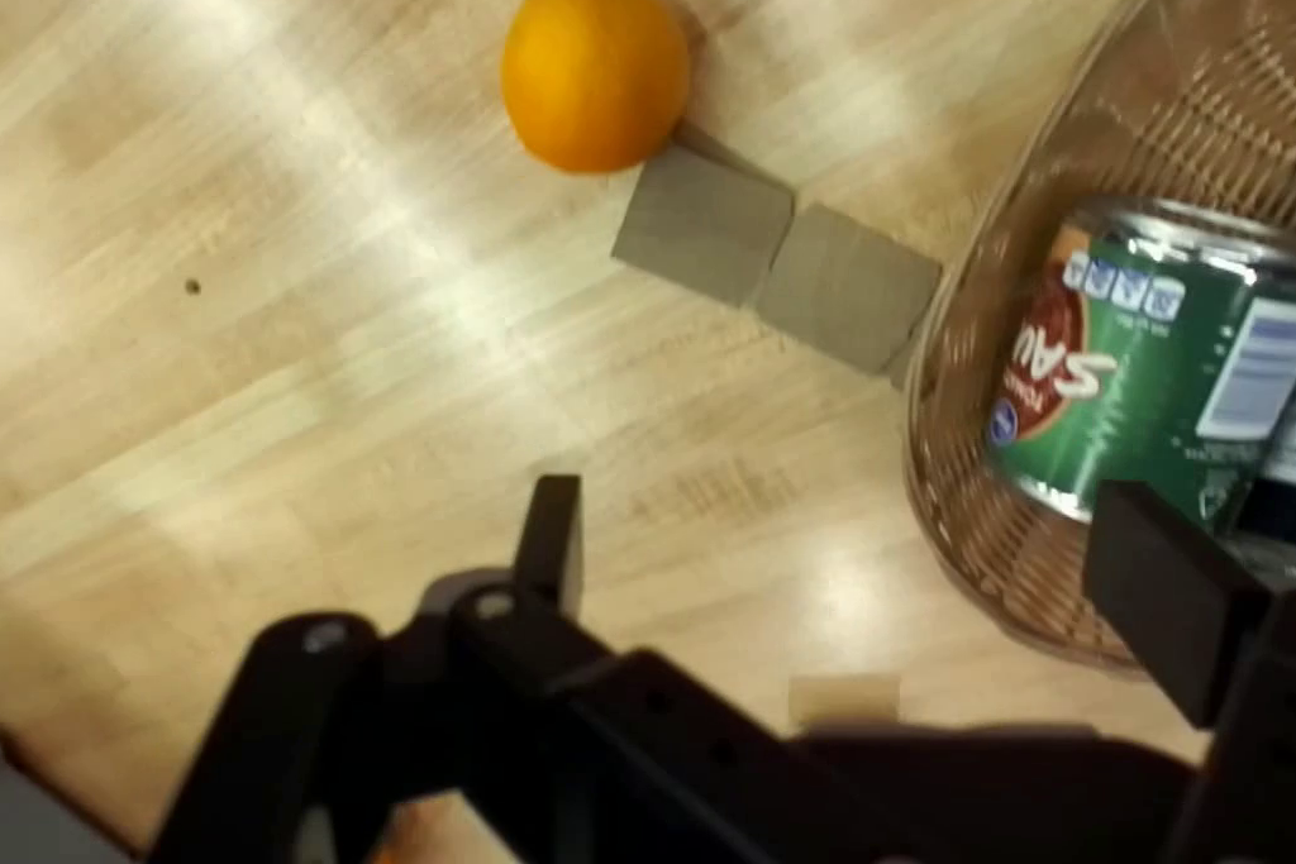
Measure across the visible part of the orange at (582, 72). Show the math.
Actual span ≈ 5.5 cm
Opposite edges: (501, 72), (690, 72)
Span in the image = 690 − 501 = 189 px
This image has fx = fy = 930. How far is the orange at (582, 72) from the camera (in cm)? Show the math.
Distance from the camera = focal length × actual span / span in the image = 930 × 5.5 / 189 = 27.1 cm
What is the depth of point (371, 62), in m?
0.32
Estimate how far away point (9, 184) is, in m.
0.38
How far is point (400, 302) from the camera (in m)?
0.35
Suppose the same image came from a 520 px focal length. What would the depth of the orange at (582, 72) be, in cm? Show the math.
Distance from the camera = focal length × actual span / span in the image = 520 × 5.5 / 189 = 15.1 cm
